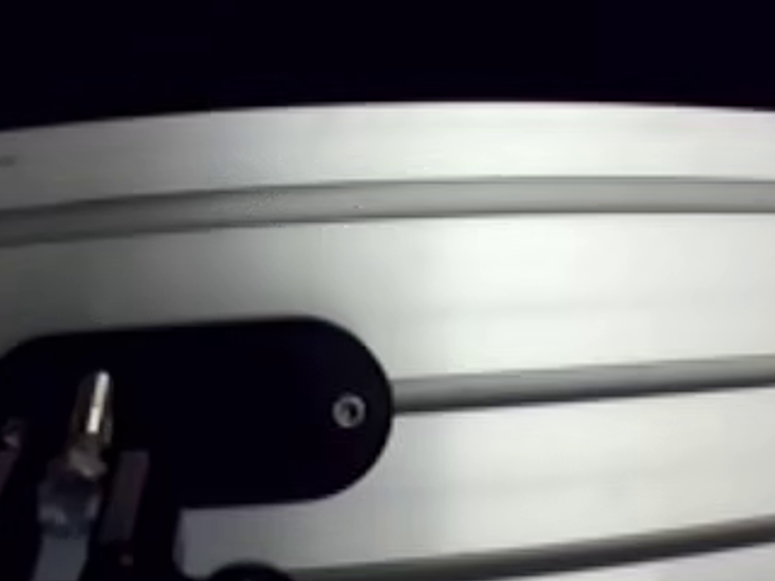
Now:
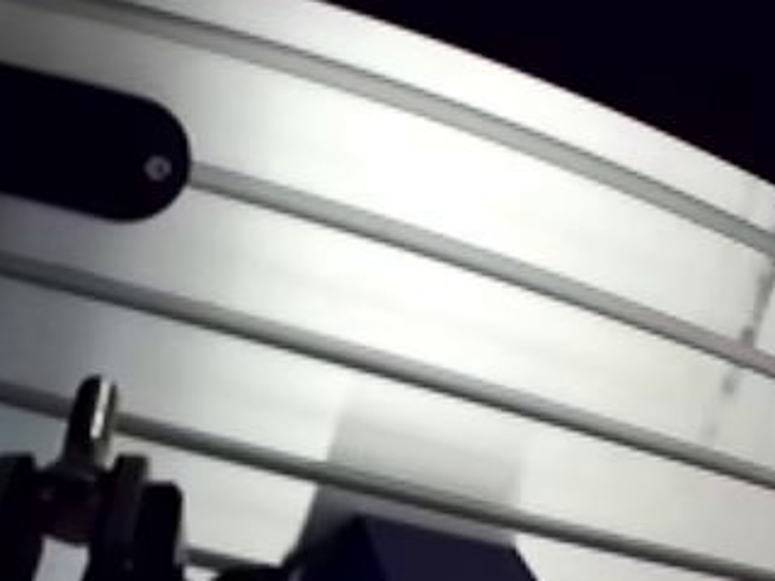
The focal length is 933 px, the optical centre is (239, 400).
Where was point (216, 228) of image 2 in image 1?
[443, 455]
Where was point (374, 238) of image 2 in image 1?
[636, 392]
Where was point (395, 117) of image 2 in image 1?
[619, 227]
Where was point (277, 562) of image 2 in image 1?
out of view
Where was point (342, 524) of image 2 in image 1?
out of view
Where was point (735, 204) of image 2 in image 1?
out of view
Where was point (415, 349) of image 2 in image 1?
[719, 507]
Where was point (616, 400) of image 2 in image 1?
out of view
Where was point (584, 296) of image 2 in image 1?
out of view
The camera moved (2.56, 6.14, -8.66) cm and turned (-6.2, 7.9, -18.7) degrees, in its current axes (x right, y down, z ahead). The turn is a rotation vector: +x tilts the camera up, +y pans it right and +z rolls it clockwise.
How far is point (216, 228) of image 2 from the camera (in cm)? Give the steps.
Same point in image 1: (443, 455)
Lens distortion: small
With the camera's turn undone = (443, 455) rotated by (6.2, -7.9, 18.7) degrees = (302, 396)
Parallax in y = 396 − 228 = 168 px
Pixels from centre = 396 − 400 = -4 px
Depth = (focal length × move down − pixels from centre × move ahead) ÷ parallax = (933 × 6.14 − (-4) × (-8.66)) ÷ 168 = (5728.62 − 34.64) ÷ 168 = 5693.98 ÷ 168 = 33.9 cm
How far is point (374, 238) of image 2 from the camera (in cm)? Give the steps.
Same point in image 1: (636, 392)
Lens distortion: too large to triangulate
Depth ≈ 34.1 cm
